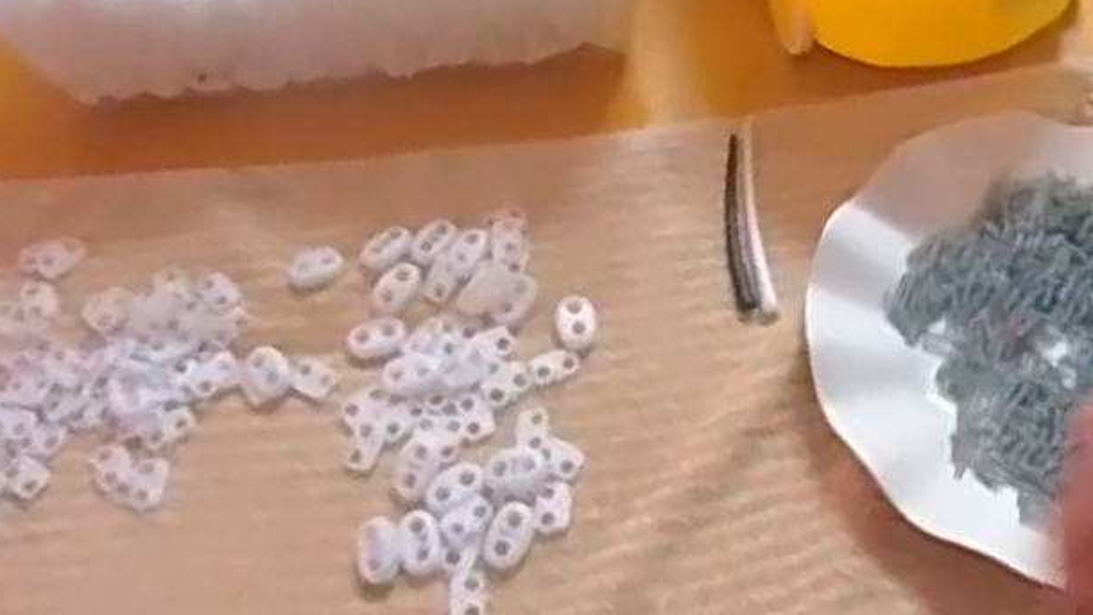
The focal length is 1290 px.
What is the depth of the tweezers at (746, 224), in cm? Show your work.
Edge pixels: (733, 131), (764, 324)
Real span across the view: about 7.9 cm
Span in the image = sqrt((764 - 733)^2 + (324 - 131)^2) = 195 px
Depth = focal length * real span / span in the image = 1290 * 7.9 / 195 = 52.3 cm
